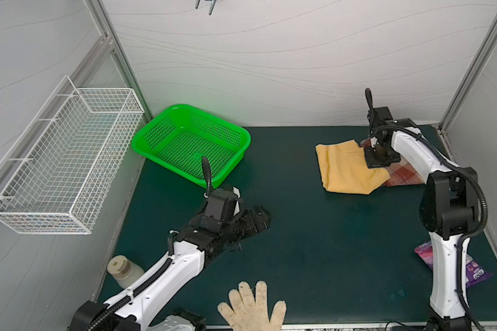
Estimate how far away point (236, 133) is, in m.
1.12
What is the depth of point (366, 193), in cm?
103.6
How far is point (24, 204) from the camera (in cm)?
62.0
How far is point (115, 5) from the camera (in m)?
0.88
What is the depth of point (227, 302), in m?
0.81
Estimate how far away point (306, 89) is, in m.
1.15
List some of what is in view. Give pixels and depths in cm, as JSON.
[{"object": "white wire basket", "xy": [48, 179], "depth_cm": 68.3}]
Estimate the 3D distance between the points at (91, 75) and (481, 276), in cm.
120.4
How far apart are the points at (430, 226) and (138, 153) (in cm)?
91.6
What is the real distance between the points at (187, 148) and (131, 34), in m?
0.42
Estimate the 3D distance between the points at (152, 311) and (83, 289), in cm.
52.1
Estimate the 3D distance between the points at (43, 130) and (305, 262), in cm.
72.9
